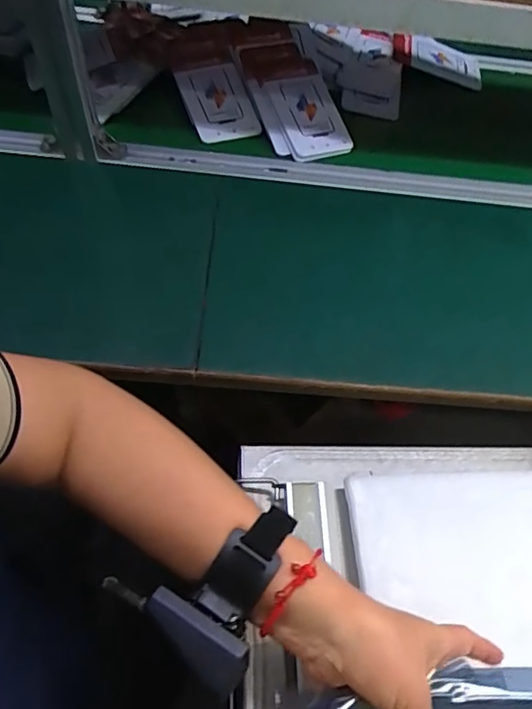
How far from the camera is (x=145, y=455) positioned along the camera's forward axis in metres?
0.317

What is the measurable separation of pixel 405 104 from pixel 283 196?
300 mm

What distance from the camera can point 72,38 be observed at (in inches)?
21.54

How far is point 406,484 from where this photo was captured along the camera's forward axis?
452 mm

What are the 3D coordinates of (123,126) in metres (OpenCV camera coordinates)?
(-0.189, -0.304, 0.676)

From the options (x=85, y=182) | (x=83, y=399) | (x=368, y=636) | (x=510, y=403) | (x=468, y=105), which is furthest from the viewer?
(x=468, y=105)

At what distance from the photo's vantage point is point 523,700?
11.90 inches

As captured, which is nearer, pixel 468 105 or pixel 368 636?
pixel 368 636

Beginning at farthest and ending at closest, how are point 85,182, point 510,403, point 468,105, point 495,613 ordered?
point 468,105
point 85,182
point 510,403
point 495,613

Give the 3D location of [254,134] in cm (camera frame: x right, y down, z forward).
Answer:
(-1.6, -29.9, 69.1)

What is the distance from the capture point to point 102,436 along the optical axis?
316 millimetres

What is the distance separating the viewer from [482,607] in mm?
412

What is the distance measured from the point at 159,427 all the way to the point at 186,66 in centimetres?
58.8

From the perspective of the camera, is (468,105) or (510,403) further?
(468,105)

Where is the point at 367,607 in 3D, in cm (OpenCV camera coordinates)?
(6.1, 15.2, 30.6)

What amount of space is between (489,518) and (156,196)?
0.517 metres

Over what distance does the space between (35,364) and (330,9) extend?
0.442 m

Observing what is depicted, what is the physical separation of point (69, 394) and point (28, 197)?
42.0 cm

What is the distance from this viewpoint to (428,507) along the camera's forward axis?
0.446 metres

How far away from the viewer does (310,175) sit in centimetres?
66.1

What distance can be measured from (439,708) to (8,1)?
74.6 cm

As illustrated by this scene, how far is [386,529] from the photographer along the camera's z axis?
437 mm

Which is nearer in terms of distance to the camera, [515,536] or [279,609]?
[279,609]
